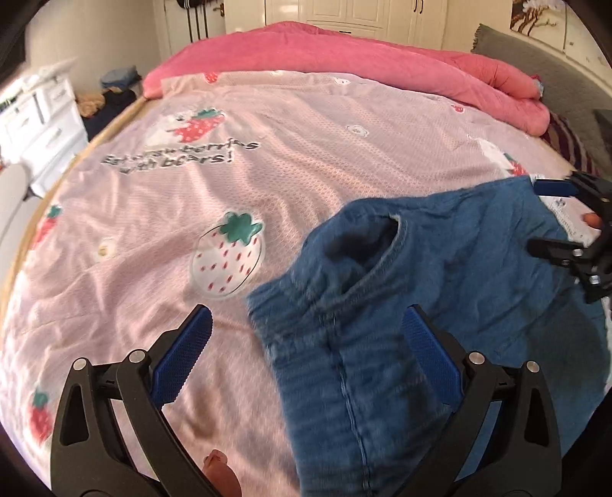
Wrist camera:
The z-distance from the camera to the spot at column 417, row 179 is 25.9 cm.
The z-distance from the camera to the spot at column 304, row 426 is 9.3 cm.
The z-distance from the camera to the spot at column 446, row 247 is 17.1 cm.
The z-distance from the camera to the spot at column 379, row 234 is 15.5 cm.
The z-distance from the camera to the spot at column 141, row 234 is 18.0 cm.
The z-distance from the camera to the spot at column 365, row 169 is 25.9 cm.
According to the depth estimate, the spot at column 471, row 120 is 41.2 cm from the camera.
